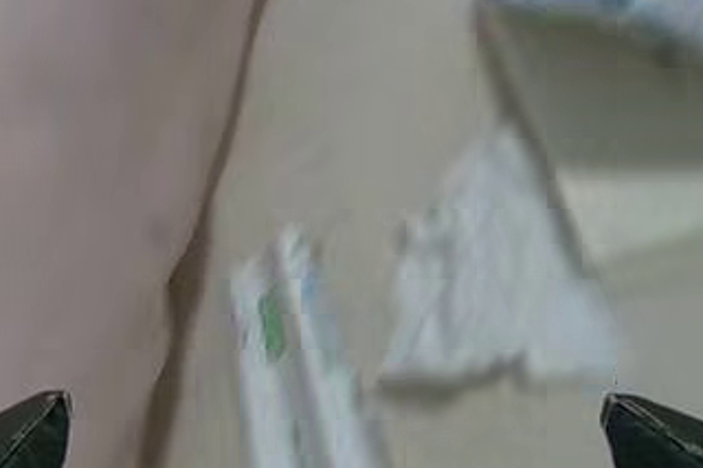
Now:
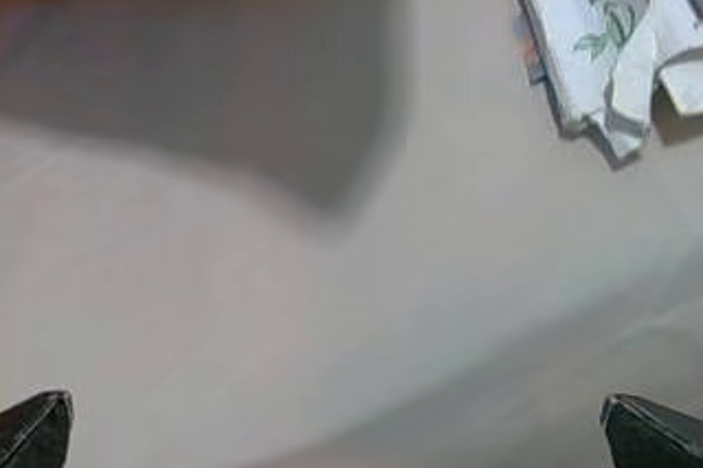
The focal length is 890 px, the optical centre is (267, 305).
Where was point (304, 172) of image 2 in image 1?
out of view
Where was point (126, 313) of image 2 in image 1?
out of view
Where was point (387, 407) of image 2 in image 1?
out of view
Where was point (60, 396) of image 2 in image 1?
on the gripper
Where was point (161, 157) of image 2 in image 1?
out of view
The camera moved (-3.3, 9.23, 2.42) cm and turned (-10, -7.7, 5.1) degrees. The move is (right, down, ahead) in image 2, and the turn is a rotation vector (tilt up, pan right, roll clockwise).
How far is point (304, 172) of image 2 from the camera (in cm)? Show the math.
Same point in image 1: out of view, so can't triangulate
Estimated depth ≈ 24.2 cm
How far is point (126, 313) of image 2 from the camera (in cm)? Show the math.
Same point in image 1: out of view, so can't triangulate
Estimated depth ≈ 25.3 cm
